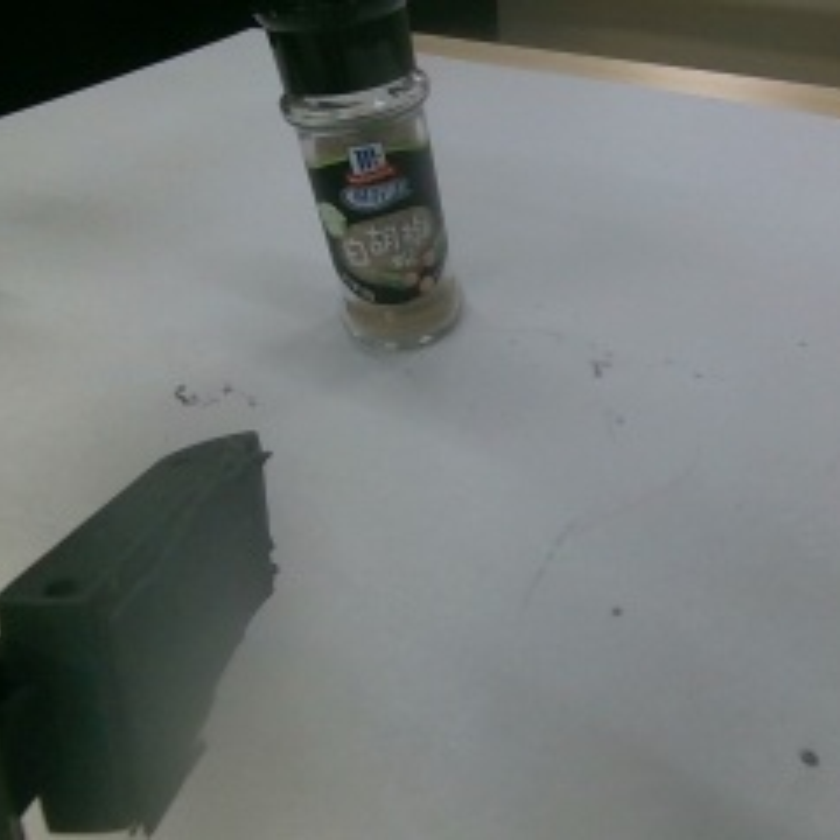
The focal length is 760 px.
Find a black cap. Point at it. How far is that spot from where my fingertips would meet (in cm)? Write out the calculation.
Where the fingertips would meet: at (573, 463), depth ≈ 11.2 cm
Black cap: at (341, 40), depth ≈ 19.0 cm
Forward = object depth − fingertip depth = 19.0 − 11.2 = 7.8 cm
Right of the fingertips ≈ -5.2 cm
Down from the fingertips ≈ -10.2 cm
Total distance = √(forward² + right² + down²) = √(7.8² + (-5.2)² + (-10.2)²) = 13.9 cm
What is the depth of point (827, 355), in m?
0.227
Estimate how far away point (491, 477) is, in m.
0.201
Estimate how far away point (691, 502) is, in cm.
18.9
